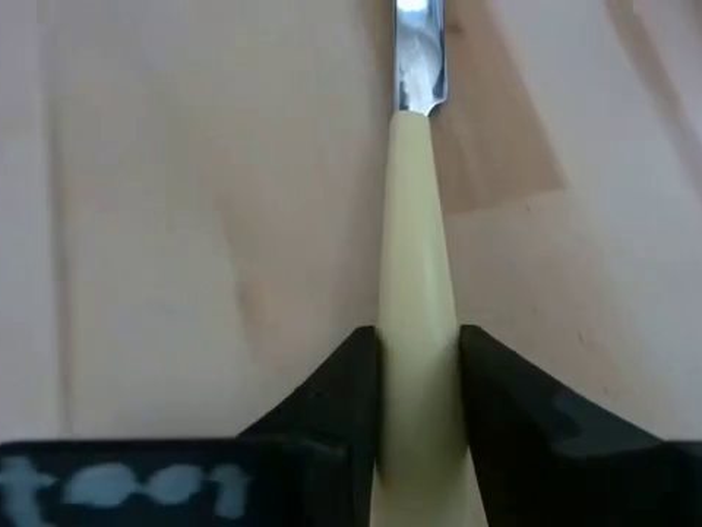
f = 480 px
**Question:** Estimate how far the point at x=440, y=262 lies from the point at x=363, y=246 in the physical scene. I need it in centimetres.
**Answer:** 1.8

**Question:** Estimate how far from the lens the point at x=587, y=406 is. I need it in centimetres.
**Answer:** 6.7

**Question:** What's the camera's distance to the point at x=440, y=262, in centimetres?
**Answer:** 10.0

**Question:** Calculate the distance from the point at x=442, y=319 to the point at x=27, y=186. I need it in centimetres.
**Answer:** 10.5

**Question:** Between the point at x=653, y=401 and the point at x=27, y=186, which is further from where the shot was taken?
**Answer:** point at x=27, y=186

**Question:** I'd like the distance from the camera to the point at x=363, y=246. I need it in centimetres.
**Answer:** 10.7

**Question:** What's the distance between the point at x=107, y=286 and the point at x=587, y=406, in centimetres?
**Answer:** 9.9

